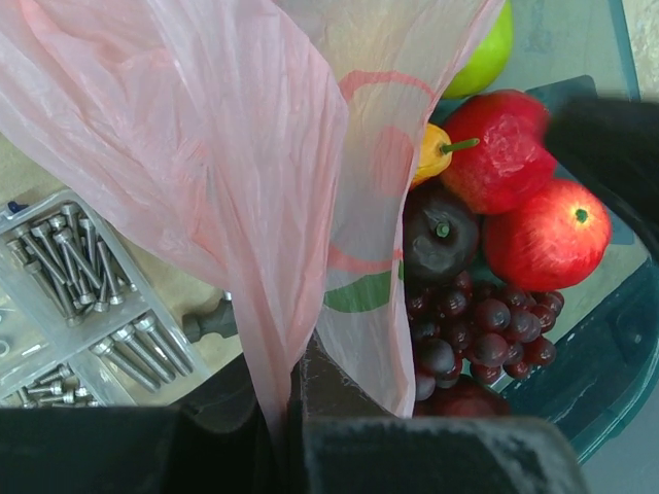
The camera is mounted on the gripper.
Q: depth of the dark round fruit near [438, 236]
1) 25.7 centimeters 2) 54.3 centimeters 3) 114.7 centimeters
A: 1)
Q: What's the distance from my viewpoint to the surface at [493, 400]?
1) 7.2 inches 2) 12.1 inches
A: 2)
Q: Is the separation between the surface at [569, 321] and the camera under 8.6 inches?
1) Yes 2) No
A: 2)
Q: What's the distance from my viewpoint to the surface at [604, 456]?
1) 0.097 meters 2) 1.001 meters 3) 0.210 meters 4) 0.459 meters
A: 4)
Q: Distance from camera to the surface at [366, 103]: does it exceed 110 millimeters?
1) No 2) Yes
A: 2)
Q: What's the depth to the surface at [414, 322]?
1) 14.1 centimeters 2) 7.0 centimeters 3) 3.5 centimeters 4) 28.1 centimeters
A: 4)
